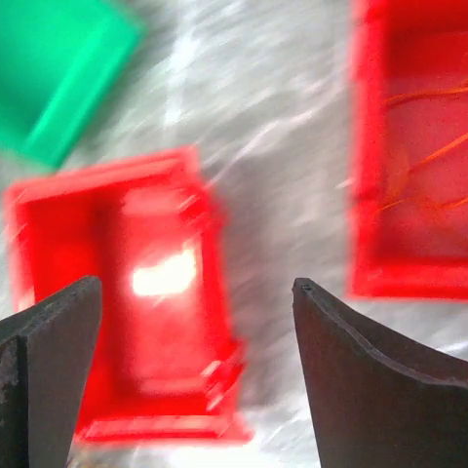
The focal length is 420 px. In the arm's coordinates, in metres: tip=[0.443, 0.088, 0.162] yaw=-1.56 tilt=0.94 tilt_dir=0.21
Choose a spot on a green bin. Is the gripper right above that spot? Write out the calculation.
Green bin: at (7, 65)
Going straight down, the gripper lands at: (263, 268)
Offset right in the picture ≈ -0.208 m
Offset up in the picture ≈ 0.166 m
Picture right, in the arm's axes = (cos(yaw), sin(yaw)) = (cos(-1.56), sin(-1.56)) = (0.011, -1.000)
Picture up, in the arm's axes = (-sin(yaw), cos(yaw)) = (1.000, 0.011)
Move = offset right × picture right + offset up × picture up = -0.208 × (0.011, -1.000) + 0.166 × (1.000, 0.011) = (0.164, 0.210) m
Goal = tip + move = (0.443, 0.088) + (0.164, 0.210) = (0.607, 0.298) m
Distance to move = √(0.164² + 0.210²) = 0.266 m
Lined up (within 0.02 m)? 0.266 ≥ 0.02, so no
